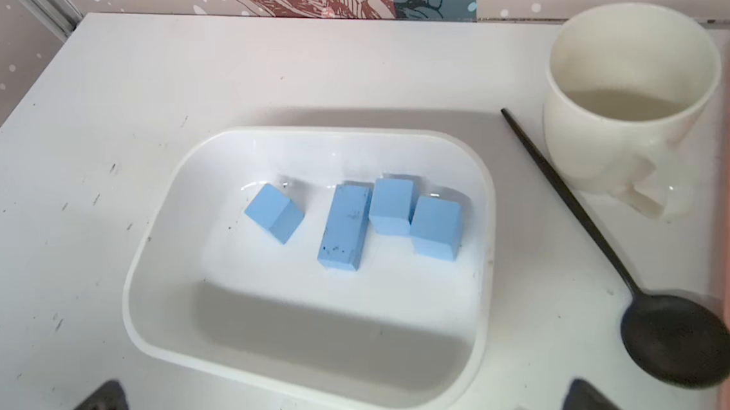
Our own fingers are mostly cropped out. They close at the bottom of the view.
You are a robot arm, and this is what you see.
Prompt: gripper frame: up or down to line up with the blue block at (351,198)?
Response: down

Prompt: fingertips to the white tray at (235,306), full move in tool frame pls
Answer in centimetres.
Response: left by 8.9, down by 16.4, forward by 19.4

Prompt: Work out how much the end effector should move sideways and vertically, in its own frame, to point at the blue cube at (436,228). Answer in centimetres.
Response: right by 6.0, down by 8.5

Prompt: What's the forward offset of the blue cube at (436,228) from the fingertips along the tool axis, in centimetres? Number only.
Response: 18.0

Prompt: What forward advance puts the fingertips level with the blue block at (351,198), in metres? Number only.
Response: 0.230

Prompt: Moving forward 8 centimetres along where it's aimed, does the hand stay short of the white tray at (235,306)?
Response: yes

